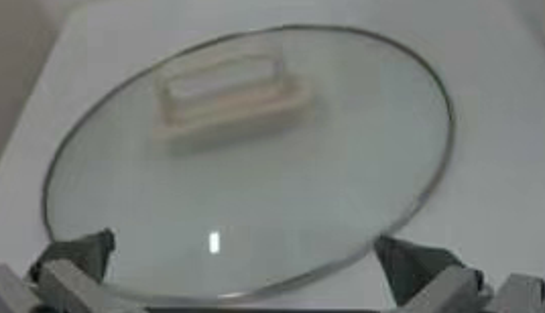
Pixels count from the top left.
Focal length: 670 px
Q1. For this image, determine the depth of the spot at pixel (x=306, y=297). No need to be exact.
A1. Depth: 14 inches.

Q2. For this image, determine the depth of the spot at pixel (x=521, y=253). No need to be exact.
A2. Depth: 14 inches.

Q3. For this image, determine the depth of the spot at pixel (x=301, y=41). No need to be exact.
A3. Depth: 21 inches.

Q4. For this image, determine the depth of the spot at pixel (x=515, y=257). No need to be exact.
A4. Depth: 14 inches.

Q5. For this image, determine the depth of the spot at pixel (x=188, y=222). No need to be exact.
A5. Depth: 16 inches.

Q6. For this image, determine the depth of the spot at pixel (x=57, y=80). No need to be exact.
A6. Depth: 23 inches.

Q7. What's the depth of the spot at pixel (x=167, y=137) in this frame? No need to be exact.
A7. Roughly 19 inches.

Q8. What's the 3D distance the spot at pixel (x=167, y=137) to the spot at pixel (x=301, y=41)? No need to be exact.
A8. About 6 inches.

